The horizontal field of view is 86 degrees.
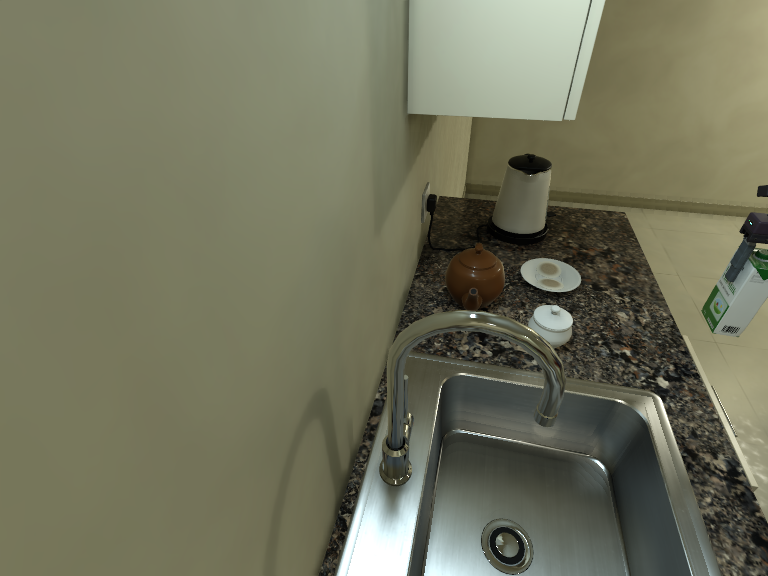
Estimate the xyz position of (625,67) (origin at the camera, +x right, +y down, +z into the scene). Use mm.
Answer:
(1646, -1503, 2815)

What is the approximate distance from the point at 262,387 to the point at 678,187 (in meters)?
3.808

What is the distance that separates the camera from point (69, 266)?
6.20 inches

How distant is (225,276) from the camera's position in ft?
0.848

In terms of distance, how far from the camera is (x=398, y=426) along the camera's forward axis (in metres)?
0.585

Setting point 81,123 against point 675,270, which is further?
point 675,270

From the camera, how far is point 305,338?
0.405 m

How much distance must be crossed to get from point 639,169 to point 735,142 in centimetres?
59.2

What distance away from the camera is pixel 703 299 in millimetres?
2421

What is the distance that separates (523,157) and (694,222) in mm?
2782

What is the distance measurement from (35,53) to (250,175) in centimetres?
13.8

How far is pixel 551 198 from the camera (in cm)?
346.2

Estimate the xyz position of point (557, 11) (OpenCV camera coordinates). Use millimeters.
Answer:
(251, -400, 597)

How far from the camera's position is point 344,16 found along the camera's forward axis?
393 mm

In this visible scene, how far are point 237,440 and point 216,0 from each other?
0.905 ft

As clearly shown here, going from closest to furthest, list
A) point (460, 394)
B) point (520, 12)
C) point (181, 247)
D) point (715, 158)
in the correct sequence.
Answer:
point (181, 247)
point (520, 12)
point (460, 394)
point (715, 158)

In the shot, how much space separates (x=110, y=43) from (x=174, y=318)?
0.411ft

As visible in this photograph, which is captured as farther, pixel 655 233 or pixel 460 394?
pixel 655 233

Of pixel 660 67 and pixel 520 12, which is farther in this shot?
pixel 660 67

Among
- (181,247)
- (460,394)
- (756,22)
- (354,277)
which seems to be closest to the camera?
(181,247)

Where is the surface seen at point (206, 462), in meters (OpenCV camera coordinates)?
(-0.114, 0.112, 0.265)

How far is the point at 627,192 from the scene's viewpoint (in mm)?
3298

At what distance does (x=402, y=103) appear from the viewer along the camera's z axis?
27.30 inches
